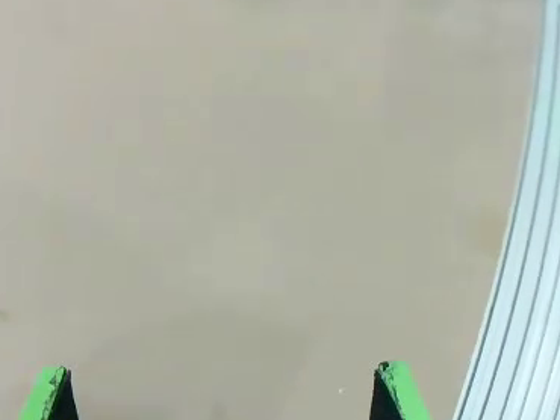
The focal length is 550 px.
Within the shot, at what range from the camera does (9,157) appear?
1.466 ft

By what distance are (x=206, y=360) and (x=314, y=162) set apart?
0.644 feet

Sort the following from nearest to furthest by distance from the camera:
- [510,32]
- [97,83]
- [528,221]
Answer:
[97,83] → [510,32] → [528,221]

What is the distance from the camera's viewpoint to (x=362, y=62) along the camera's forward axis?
20.32 inches

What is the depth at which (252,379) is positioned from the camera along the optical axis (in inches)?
17.38

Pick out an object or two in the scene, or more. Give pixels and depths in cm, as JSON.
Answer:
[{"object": "table", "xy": [206, 180], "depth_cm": 47.0}]

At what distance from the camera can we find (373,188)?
1.614 feet

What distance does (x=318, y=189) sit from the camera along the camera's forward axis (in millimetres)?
483

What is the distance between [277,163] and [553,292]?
426mm

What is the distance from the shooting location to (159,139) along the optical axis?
0.47m

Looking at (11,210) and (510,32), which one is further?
(510,32)

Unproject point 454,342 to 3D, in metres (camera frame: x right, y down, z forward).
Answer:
(0.162, 0.119, 0.477)

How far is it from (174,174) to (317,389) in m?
0.22

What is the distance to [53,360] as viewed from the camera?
418 millimetres

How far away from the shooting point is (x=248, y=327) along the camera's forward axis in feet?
1.48

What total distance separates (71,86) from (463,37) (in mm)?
398

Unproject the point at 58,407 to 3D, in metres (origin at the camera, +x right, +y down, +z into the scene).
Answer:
(-0.054, 0.048, 0.120)

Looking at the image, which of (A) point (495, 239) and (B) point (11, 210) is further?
(A) point (495, 239)
